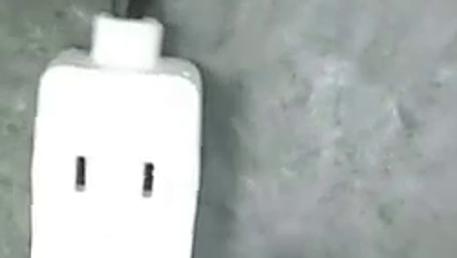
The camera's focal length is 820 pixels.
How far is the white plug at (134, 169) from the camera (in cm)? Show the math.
Real size ≈ 3.0 cm
Edges: (31, 166), (198, 171)
Size in pixels = √((198 − 31)² + (171 − 166)²) = 167 px
Distance = focal length × real size / size in pixels = 820 × 3.0 / 167 = 14.7 cm
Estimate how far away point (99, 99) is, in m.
0.143
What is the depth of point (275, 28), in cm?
15.3
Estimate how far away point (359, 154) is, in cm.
16.3
